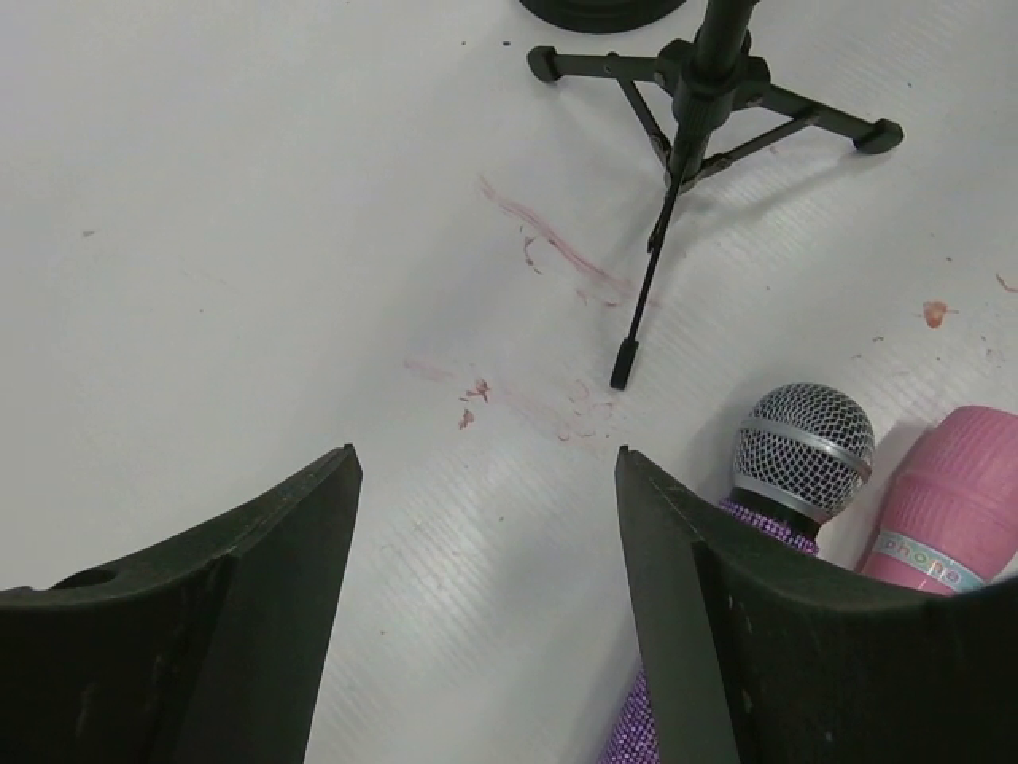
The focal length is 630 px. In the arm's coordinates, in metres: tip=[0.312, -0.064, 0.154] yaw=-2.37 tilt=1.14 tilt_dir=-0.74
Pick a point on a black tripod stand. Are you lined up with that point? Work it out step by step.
Black tripod stand: at (711, 78)
Where the gripper would land if lowered straight down: (538, 508)
Gap right in the picture ~ 0.072 m
Gap up in the picture ~ 0.143 m
Picture right, in the arm's axes = (cos(yaw), sin(yaw)) = (cos(-2.37), sin(-2.37)) = (-0.717, -0.697)
Picture up, in the arm's axes = (-sin(yaw), cos(yaw)) = (0.697, -0.717)
Move = gap right * picture right + gap up * picture up = 0.072 * (-0.717, -0.697) + 0.143 * (0.697, -0.717) = (0.048, -0.153) m
Goal = tip + move = (0.312, -0.064) + (0.048, -0.153) = (0.360, -0.217) m
Length of the move = sqrt(0.048**2 + (-0.153)**2) = 0.160 m
Lined up (within 0.02 m)? 0.160 >= 0.02, so no
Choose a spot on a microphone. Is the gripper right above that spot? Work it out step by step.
Microphone: at (804, 444)
Where the gripper would land if lowered straight down: (538, 508)
Gap right in the picture ~ 0.104 m
Gap up in the picture ~ 0.020 m
Picture right, in the arm's axes = (cos(yaw), sin(yaw)) = (cos(-2.37), sin(-2.37)) = (-0.717, -0.697)
Picture up, in the arm's axes = (-sin(yaw), cos(yaw)) = (0.697, -0.717)
Move = gap right * picture right + gap up * picture up = 0.104 * (-0.717, -0.697) + 0.020 * (0.697, -0.717) = (-0.061, -0.087) m
Goal = tip + move = (0.312, -0.064) + (-0.061, -0.087) = (0.251, -0.151) m
Length of the move = sqrt((-0.061)**2 + (-0.087)**2) = 0.106 m
Lined up (within 0.02 m)? 0.106 >= 0.02, so no
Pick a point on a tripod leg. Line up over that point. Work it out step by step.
Tripod leg: at (878, 136)
Where the gripper would land if lowered straight down: (538, 508)
Gap right in the picture ~ 0.161 m
Gap up in the picture ~ 0.166 m
Picture right, in the arm's axes = (cos(yaw), sin(yaw)) = (cos(-2.37), sin(-2.37)) = (-0.717, -0.697)
Picture up, in the arm's axes = (-sin(yaw), cos(yaw)) = (0.697, -0.717)
Move = gap right * picture right + gap up * picture up = 0.161 * (-0.717, -0.697) + 0.166 * (0.697, -0.717) = (0.000, -0.231) m
Goal = tip + move = (0.312, -0.064) + (0.000, -0.231) = (0.312, -0.295) m
Length of the move = sqrt(0.000**2 + (-0.231)**2) = 0.231 m
Lined up to begin with (within 0.02 m)? 0.231 >= 0.02, so no
